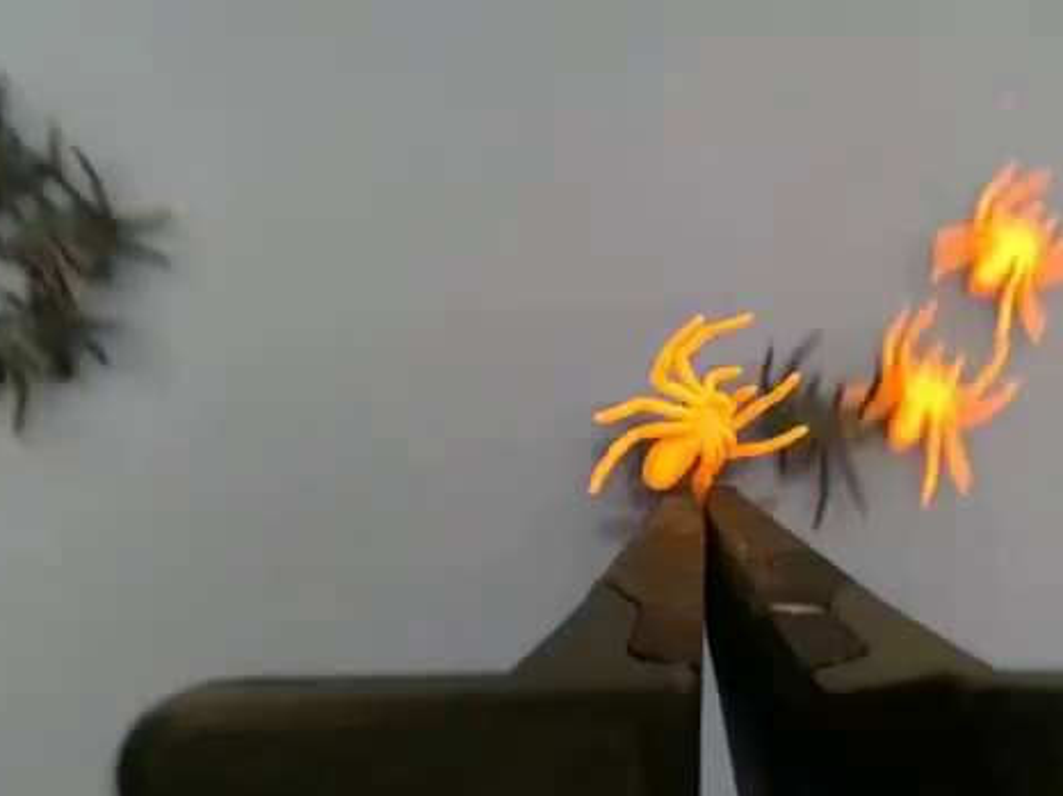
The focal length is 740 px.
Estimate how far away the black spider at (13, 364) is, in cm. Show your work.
Physical span: about 2.7 cm
Edges: (9, 290), (17, 431)
Span in the image = sqrt((17 - 9)^2 + (431 - 290)^2) = 141 px
Distance = focal length * physical span / span in the image = 740 * 2.7 / 141 = 14.2 cm
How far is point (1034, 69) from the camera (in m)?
0.16
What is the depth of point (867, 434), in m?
0.14
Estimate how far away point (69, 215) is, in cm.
13.8
